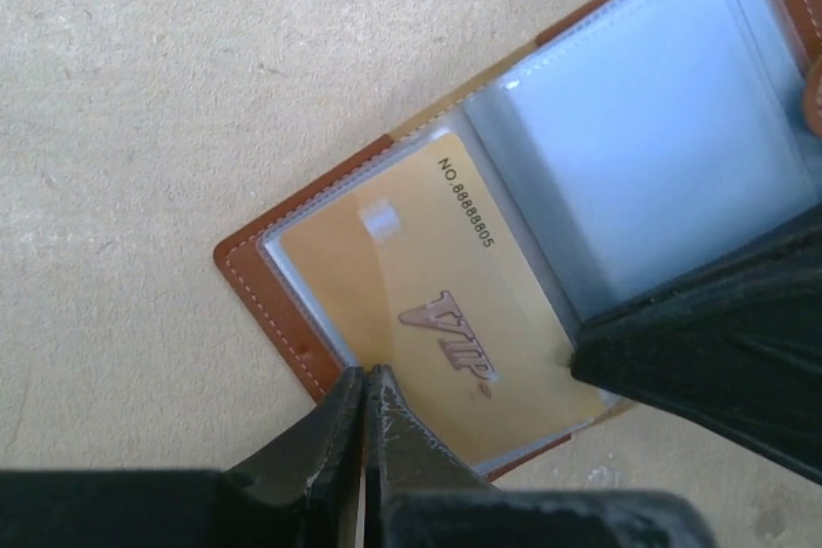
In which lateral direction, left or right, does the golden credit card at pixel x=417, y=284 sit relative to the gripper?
right
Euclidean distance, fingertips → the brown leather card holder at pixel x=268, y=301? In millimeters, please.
34 mm
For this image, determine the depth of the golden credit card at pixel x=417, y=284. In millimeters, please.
145 mm
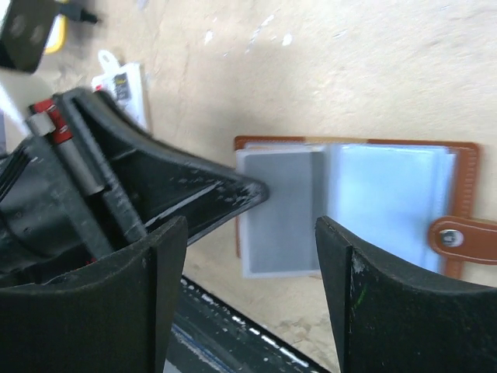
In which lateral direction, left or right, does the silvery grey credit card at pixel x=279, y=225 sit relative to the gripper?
right
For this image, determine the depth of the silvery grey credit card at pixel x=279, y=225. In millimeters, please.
221 mm
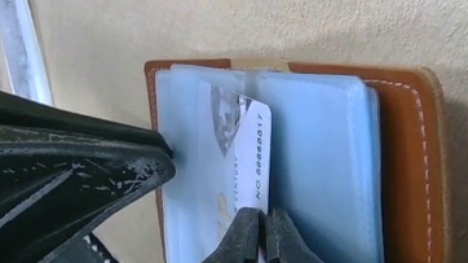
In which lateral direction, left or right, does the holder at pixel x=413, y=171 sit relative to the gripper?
right
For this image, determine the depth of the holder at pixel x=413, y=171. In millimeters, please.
107 mm
